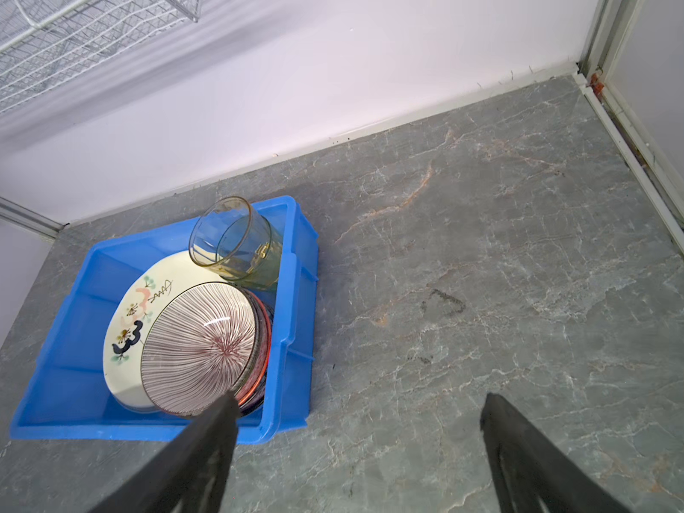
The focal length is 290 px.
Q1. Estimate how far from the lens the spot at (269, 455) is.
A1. 34.2 centimetres

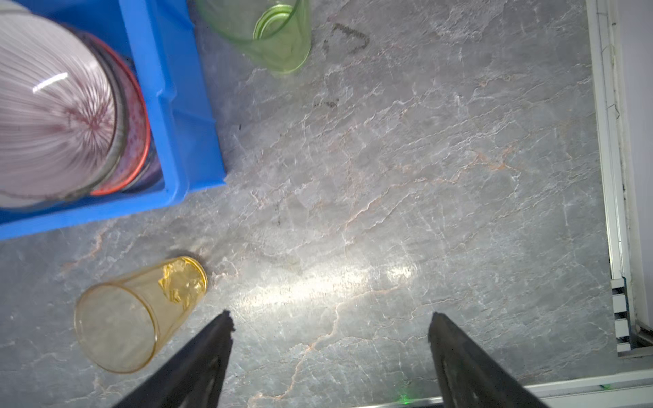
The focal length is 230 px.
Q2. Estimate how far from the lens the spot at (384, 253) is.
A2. 27.0 centimetres

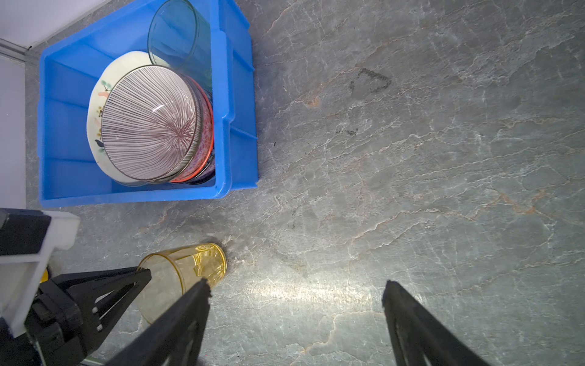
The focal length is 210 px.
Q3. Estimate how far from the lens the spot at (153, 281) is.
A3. 25.3 centimetres

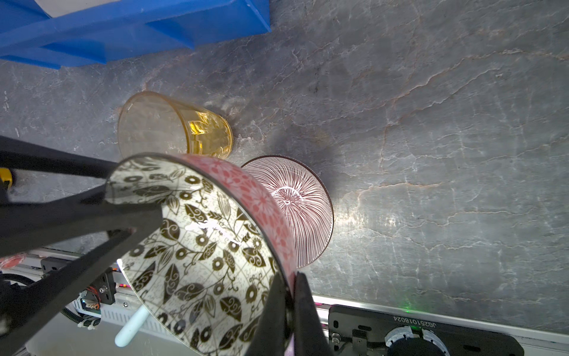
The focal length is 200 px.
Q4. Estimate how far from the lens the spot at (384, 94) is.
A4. 20.6 centimetres

